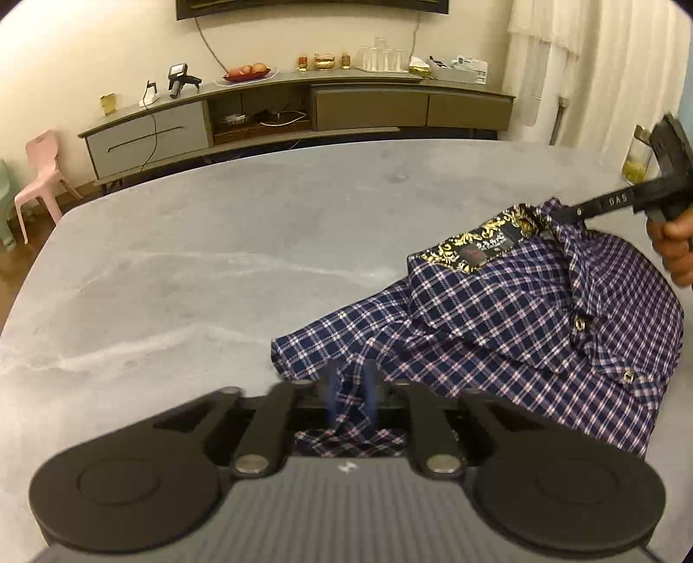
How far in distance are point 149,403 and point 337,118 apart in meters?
1.539

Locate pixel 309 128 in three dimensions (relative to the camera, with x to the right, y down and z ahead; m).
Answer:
(-0.182, -0.815, 1.439)

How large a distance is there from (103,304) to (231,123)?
4.905 ft

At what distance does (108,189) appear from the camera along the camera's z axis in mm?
1310

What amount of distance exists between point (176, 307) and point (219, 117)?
1561mm

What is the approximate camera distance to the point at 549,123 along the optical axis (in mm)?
1550

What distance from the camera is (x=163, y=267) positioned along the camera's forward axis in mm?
275

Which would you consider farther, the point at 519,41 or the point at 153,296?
the point at 519,41

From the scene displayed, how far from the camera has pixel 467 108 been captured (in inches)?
59.22

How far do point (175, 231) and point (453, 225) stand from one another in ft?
1.005

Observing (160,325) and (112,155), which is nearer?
(160,325)

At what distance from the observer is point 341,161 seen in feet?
1.423

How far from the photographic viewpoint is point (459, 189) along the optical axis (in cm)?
38.9

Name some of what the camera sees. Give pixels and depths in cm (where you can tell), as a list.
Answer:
- grey table (217,260): 28.1 cm
- navy plaid shirt (511,316)
- pink chair (39,173)
- long TV cabinet (303,108): 148.6 cm
- glass jar (637,160)

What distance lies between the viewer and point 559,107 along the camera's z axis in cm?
147.9

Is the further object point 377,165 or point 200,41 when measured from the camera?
point 200,41

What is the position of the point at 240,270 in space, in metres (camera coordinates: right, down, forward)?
(-0.093, -0.020, 0.271)

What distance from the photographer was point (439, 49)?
153.0 centimetres
